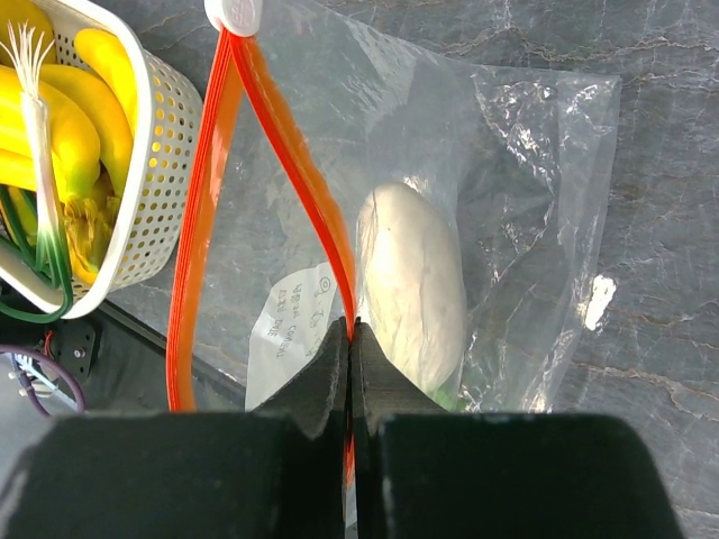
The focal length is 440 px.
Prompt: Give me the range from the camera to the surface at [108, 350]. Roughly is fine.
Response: about 464 millimeters

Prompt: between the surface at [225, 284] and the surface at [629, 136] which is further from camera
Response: the surface at [225, 284]

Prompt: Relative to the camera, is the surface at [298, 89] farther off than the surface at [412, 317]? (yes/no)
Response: yes

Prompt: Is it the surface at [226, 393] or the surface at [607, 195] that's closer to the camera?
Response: the surface at [607, 195]

